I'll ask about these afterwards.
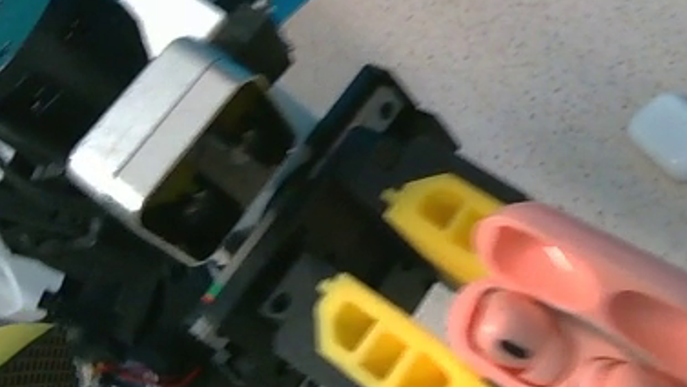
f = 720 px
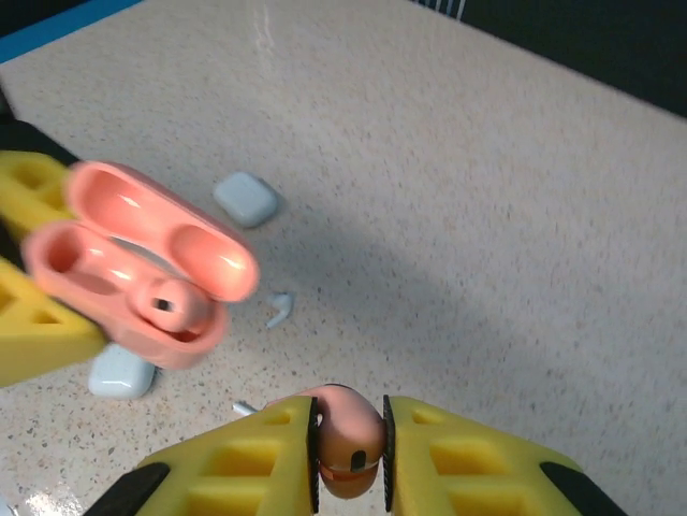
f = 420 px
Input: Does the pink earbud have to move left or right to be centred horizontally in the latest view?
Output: right
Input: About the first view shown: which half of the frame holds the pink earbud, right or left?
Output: right
